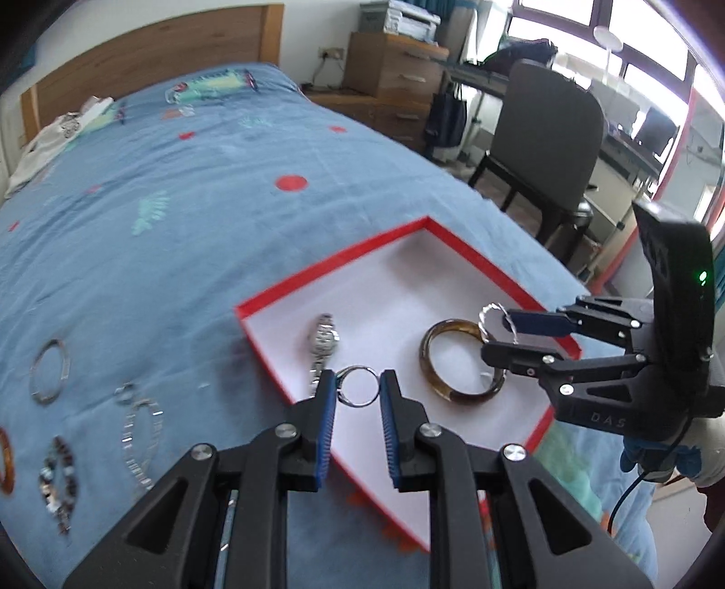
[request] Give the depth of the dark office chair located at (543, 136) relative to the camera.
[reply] 0.634 m
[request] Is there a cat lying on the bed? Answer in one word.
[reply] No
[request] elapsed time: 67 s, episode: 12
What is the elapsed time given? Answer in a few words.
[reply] 67 s
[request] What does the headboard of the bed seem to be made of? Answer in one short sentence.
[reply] The headboard seems to be made of wood.
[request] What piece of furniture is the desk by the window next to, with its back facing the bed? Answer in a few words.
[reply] A dark chair
